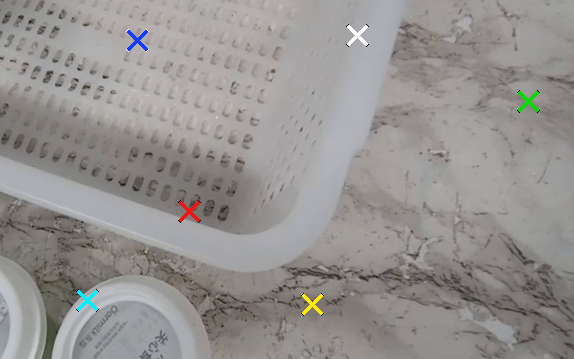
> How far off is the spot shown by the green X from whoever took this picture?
35.5 centimeters
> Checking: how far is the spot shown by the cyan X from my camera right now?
19.2 centimeters
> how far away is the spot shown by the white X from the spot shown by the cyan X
15.9 centimeters
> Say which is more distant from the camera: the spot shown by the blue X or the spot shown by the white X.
The spot shown by the blue X
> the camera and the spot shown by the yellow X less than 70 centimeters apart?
Yes
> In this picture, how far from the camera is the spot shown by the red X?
29.0 centimeters
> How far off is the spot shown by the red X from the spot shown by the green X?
22.3 centimeters
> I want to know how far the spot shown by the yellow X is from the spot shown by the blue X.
20.3 centimeters
